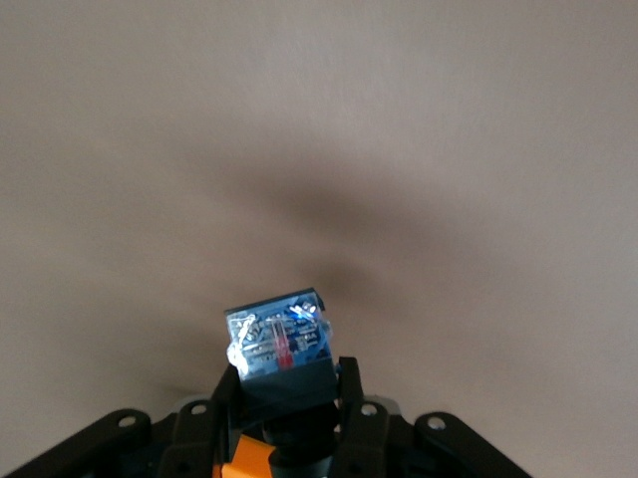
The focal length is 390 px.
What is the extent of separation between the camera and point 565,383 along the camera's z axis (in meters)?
0.297

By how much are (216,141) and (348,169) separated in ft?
0.297

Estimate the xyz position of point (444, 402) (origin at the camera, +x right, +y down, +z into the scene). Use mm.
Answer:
(99, 131, 308)

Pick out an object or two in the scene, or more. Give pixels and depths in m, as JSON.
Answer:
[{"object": "button", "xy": [279, 344], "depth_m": 0.138}]

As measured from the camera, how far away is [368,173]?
26.0cm

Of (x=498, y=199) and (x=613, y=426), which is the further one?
(x=613, y=426)

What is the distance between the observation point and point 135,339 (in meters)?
0.308

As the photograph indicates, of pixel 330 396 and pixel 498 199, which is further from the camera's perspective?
pixel 498 199

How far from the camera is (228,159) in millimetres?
263

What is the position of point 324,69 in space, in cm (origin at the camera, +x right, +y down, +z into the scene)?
(0.2, -10.8, 24.2)

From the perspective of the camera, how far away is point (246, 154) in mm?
261

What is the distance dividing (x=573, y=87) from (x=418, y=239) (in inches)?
5.27

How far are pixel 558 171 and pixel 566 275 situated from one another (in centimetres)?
7.5

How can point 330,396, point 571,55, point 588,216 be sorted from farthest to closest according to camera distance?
point 588,216, point 571,55, point 330,396

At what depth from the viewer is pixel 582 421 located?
306 mm

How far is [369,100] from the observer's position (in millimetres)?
246

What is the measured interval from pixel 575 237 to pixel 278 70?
0.230 m

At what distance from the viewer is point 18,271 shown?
297 mm
